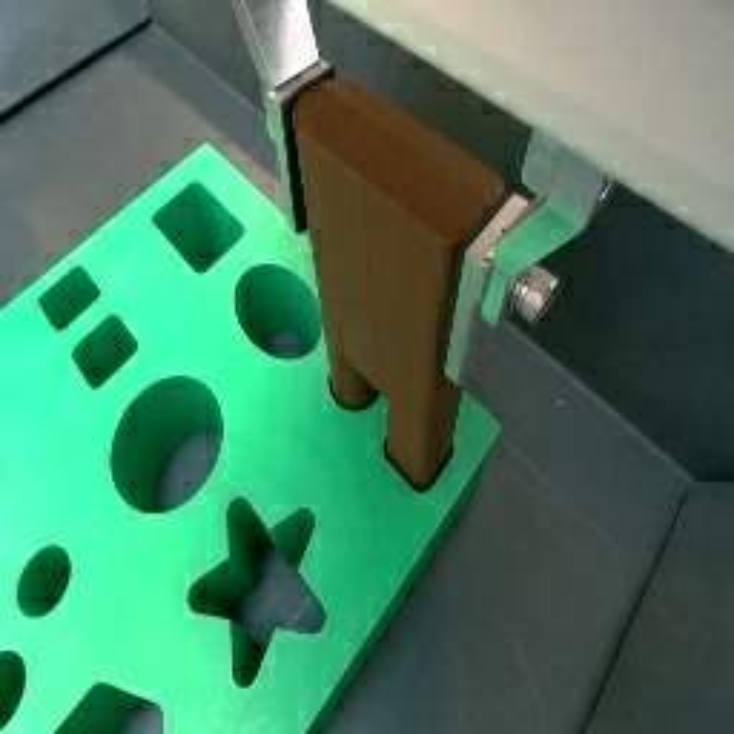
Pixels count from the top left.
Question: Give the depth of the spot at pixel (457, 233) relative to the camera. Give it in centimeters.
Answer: About 10.6 cm from the camera.

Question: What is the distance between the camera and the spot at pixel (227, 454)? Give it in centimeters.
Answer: Approximately 20.7 cm.

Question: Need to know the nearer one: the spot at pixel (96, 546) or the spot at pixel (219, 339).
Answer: That would be the spot at pixel (96, 546).

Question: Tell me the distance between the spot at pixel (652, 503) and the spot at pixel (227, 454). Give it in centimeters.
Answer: Roughly 22.8 cm in a straight line.

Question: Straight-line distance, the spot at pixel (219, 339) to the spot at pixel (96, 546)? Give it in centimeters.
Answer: About 9.0 cm apart.

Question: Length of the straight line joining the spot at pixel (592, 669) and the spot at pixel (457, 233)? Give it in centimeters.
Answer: approx 19.4 cm

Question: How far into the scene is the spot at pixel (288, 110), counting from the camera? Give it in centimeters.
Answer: I'd estimate 13.3 cm.

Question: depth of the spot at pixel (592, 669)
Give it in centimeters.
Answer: About 21.4 cm from the camera.

